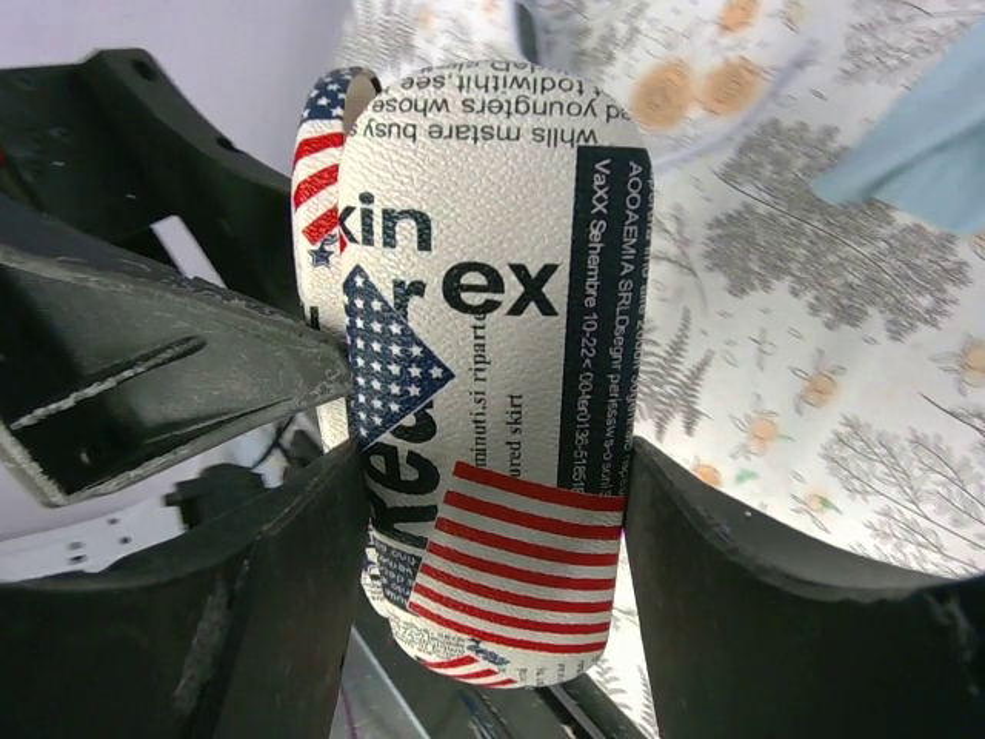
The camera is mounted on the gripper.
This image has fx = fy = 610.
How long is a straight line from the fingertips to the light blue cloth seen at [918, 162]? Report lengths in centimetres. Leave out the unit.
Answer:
24.7
